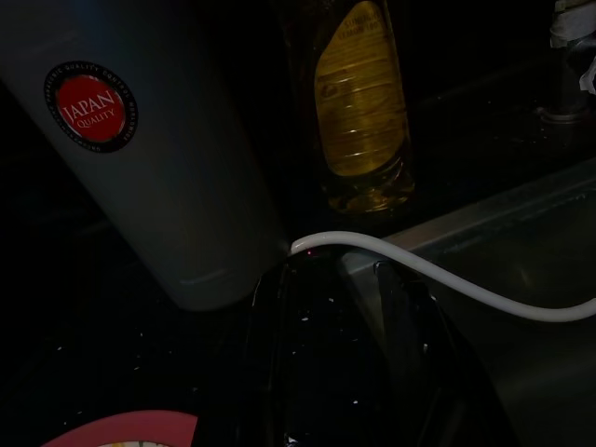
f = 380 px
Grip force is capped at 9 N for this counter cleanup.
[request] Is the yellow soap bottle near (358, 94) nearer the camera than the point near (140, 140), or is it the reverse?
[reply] the point near (140, 140)
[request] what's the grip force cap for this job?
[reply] The grip force cap is 9 N.
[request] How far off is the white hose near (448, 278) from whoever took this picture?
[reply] 30.3 centimeters
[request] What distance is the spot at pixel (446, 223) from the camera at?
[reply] 32.5 centimeters
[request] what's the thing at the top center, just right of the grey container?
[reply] It's a clear bottle of yellow liquid, probably dish soap.
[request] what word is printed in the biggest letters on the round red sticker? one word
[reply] Japan
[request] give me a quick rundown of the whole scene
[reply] It's a very dim view of a dark counter beside a metal sink. A grey container with a round sticker and a clear bottle of yellow liquid stand on the counter, and a white hose or cable curves over toward the sink. Part of a pink-rimmed round item shows at the bottom left.
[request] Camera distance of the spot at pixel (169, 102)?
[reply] 22.0 centimeters
